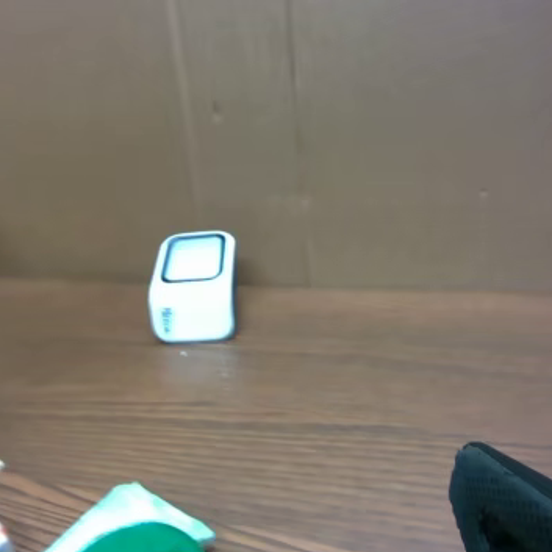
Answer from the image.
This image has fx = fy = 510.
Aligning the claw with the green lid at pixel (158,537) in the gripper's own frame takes 2 cm left and 13 cm down.
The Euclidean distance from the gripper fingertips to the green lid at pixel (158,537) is 16 cm.
